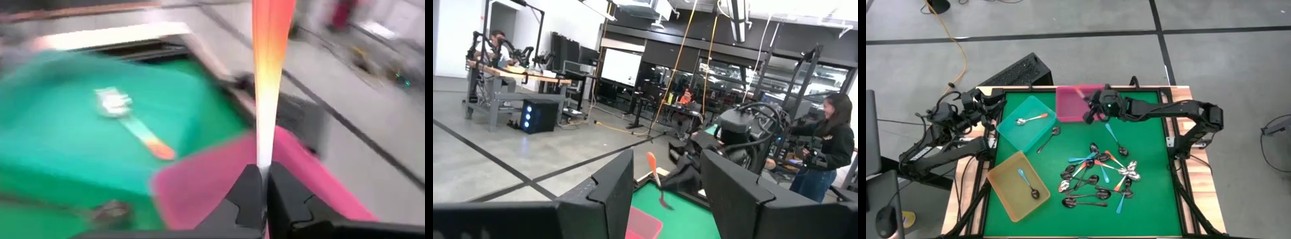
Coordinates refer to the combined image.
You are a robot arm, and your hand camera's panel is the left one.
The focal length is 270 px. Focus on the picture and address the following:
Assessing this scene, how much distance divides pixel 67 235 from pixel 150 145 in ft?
0.49

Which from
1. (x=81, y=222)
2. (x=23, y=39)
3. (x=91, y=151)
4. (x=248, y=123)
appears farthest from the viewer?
(x=23, y=39)

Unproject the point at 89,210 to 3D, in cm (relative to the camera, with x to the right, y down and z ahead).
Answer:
(-14.2, 10.5, 31.1)

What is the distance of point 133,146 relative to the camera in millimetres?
384

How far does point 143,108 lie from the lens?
444mm

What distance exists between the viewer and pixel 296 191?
75mm

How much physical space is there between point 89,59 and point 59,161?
176 millimetres

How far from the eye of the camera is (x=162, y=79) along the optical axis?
1.436ft

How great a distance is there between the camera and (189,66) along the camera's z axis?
55.7 cm

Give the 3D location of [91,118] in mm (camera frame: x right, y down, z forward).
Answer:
(-181, -1, 413)

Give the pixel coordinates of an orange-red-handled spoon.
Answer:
(269,73)

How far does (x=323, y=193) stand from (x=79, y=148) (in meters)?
0.33

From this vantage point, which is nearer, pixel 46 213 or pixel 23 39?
pixel 46 213

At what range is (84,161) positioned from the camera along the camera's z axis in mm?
351

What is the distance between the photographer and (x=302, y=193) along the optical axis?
0.239ft

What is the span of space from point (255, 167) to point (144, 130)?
0.33m

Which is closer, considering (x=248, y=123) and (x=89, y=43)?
(x=248, y=123)

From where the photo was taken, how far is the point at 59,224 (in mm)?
295
